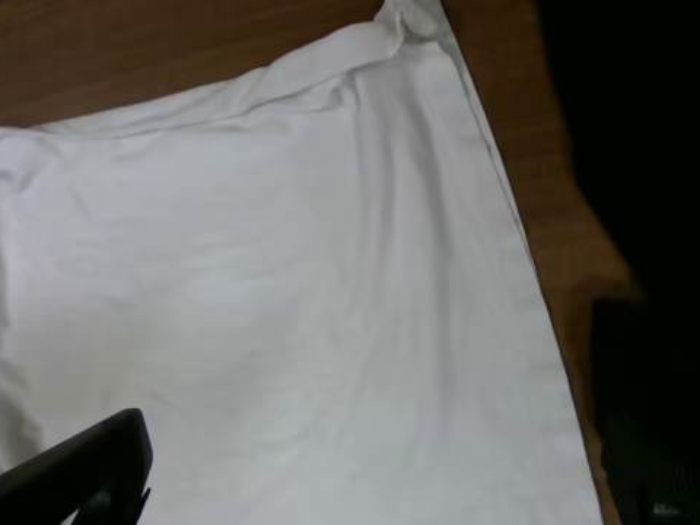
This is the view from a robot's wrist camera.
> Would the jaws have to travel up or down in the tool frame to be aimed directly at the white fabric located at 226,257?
In the gripper's frame, the vertical direction toward the white fabric located at 226,257 is down.
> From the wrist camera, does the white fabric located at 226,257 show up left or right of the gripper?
Aligning the TCP with the white fabric located at 226,257 requires a shift to the left.
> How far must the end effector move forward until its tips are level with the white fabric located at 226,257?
To be level with the white fabric located at 226,257, the gripper must still advance 0.275 m.
